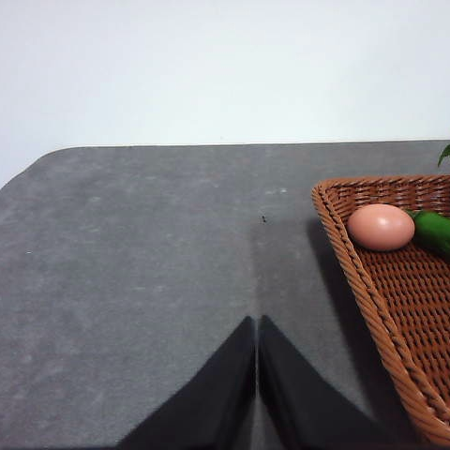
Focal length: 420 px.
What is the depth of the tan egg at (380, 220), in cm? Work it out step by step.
True span ≈ 4.4 cm
Edges: (380, 203), (380, 250)
Apparent span = 250 - 203 = 47 px
Depth = focal length × true span / apparent span = 420 × 4.4 / 47 = 39.3 cm
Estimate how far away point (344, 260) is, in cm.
30.1
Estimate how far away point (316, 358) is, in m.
0.303
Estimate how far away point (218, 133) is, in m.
0.740
